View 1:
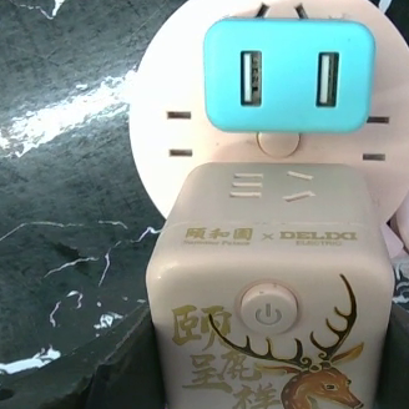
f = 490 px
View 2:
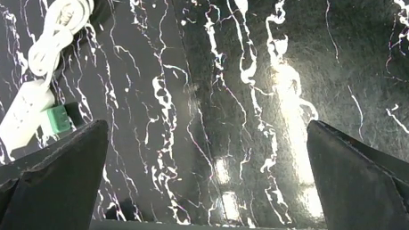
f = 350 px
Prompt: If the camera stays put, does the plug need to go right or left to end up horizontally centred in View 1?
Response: Left

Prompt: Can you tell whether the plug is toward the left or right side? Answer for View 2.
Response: Left

